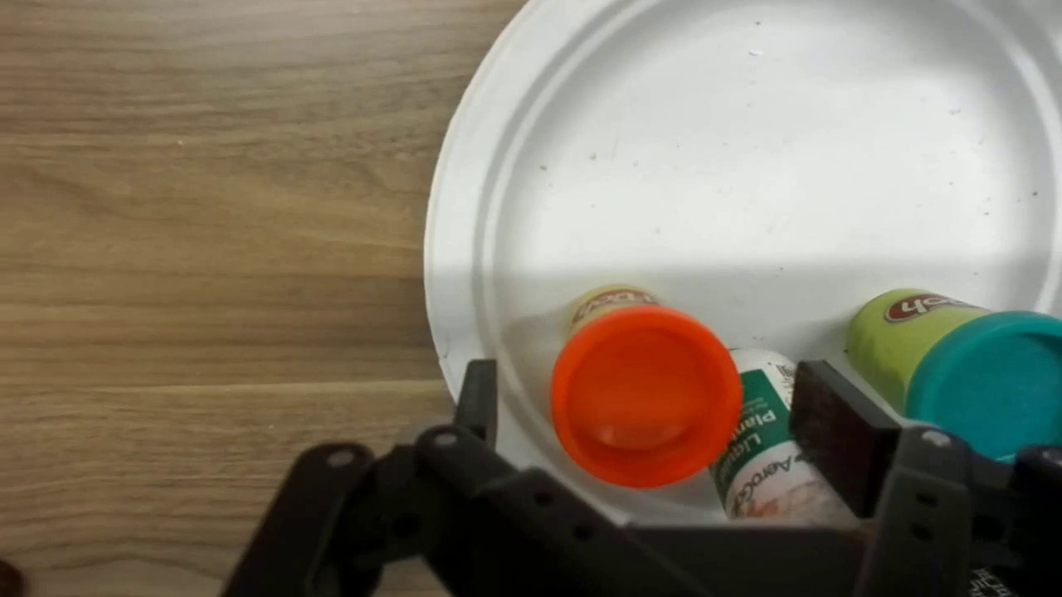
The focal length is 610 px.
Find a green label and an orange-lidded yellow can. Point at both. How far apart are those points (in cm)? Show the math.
Green label: pixel (769, 439), depth ≈ 15.9 cm
Orange-lidded yellow can: pixel (643, 399), depth ≈ 16.3 cm
Gap in the image plane ≈ 3.4 cm
Depth gap = 16.3 - 15.9 = 0.4 cm
Total distance = sqrt(gap in the image plane^2 + depth gap^2) = sqrt(3.4^2 + 0.4^2) = 3.4 cm
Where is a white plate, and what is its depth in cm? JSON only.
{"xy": [772, 141], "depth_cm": 19.4}
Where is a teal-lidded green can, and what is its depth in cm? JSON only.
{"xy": [987, 381], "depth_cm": 16.4}
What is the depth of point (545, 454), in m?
0.208
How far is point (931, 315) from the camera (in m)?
0.180
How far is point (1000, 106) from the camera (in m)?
0.187
